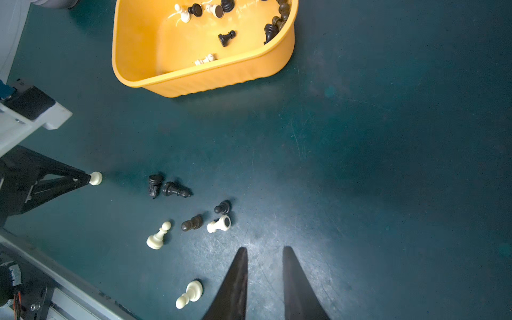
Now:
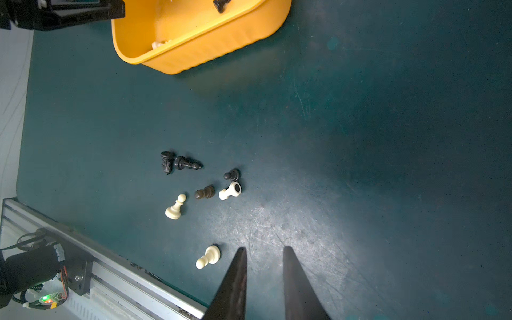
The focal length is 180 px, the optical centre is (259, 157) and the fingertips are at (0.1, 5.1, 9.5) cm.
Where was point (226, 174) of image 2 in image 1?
[217, 207]
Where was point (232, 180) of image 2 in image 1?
[222, 213]
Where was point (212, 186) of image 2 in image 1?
[200, 216]
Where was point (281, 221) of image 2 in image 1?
[269, 260]
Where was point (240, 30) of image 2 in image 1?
[243, 69]
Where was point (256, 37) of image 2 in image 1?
[258, 75]
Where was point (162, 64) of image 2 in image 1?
[161, 89]
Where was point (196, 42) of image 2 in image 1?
[199, 75]
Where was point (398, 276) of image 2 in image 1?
out of view
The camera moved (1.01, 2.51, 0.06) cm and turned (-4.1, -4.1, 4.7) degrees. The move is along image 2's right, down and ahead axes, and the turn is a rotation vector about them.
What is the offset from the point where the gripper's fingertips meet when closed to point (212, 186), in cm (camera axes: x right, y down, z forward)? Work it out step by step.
Same point in image 1: (200, 216)
Lens distortion: small, but non-square pixels can throw off triangulation
Depth ≈ 26.0 cm
Right of the camera ≈ -6.7 cm
Down from the camera ≈ 3.9 cm
Offset = (right, down, depth) − fingertips = (-6.7, 3.9, 26.0) − (0.1, 5.1, 9.5) = (-6.8, -1.2, 16.5) cm
Would the fingertips close on that exact spot? no
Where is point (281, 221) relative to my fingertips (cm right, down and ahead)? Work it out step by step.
Same point in image 1: (269, 260)
Lens distortion: small, but non-square pixels can throw off triangulation
Depth ≈ 22.2 cm
Right of the camera ≈ 2.7 cm
Down from the camera ≈ 7.4 cm
Offset = (right, down, depth) − fingertips = (2.7, 7.4, 22.2) − (0.1, 5.1, 9.5) = (2.6, 2.3, 12.7) cm
Would the fingertips close on that exact spot? no
